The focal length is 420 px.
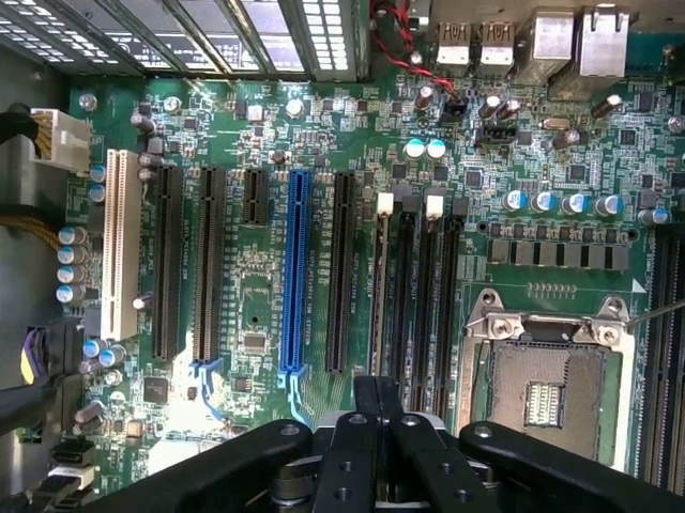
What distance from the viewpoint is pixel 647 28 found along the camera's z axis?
0.556 ft

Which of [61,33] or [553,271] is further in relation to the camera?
[553,271]

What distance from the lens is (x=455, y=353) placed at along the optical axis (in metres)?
0.193

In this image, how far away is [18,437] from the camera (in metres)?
0.176

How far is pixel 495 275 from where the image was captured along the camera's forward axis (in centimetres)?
19.1

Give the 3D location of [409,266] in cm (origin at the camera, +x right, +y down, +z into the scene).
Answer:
(3.0, 0.2, 19.0)

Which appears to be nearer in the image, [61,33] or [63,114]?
[61,33]

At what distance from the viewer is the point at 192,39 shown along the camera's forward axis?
0.526 ft

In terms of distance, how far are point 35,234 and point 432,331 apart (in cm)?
18.8

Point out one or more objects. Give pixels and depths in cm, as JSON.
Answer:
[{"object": "ram", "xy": [383, 289], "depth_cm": 19.1}]

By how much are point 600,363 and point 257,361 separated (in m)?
0.157

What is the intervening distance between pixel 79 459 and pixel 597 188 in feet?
0.892

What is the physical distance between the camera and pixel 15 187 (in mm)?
186

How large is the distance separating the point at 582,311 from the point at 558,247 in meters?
0.032

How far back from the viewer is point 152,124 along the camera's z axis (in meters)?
0.197

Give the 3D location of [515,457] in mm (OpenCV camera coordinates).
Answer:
(39, 44, 93)

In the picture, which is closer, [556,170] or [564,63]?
[564,63]

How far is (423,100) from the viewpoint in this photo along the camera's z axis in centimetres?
18.3
